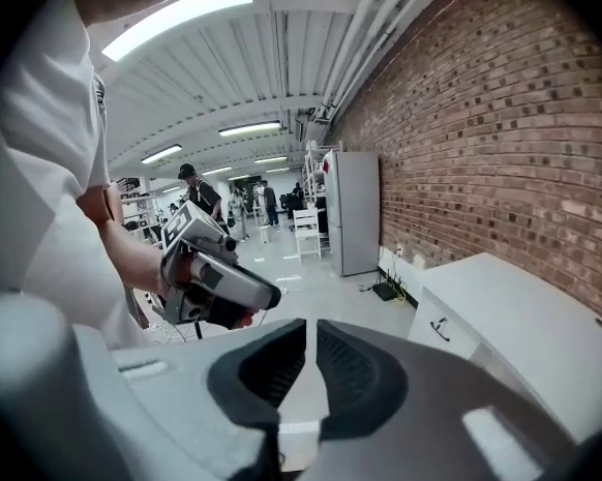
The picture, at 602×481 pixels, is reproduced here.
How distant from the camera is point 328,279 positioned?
1934 millimetres

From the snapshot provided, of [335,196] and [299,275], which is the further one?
[299,275]

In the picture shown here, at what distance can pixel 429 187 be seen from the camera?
0.96m

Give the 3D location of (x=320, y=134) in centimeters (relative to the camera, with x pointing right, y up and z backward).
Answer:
(45.5, 270.7, -355.7)

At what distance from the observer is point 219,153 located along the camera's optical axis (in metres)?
4.40

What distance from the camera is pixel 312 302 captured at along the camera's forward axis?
156.3 centimetres

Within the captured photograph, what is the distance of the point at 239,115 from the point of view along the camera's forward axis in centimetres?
238.1

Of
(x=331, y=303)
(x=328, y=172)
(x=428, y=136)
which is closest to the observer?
(x=428, y=136)

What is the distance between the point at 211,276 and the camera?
0.15 meters

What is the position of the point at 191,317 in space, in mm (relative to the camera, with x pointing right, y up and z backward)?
(-132, -91, -158)

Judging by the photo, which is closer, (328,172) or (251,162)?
(328,172)

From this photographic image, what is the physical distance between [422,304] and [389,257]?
49.48 inches

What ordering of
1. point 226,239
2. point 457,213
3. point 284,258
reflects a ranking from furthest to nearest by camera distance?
point 284,258 → point 457,213 → point 226,239

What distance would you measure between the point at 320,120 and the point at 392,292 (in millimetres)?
3300

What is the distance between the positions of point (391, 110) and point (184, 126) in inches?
140.89

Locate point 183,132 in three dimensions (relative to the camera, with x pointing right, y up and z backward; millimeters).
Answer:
(-2412, 2168, -2431)

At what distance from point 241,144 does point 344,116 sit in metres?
3.28

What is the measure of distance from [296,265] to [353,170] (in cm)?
159.1

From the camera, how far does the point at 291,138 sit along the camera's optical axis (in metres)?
4.20

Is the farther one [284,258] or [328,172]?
[284,258]

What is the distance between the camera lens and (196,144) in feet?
11.85

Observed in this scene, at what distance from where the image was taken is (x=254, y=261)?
2.79 metres

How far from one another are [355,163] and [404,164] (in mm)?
529
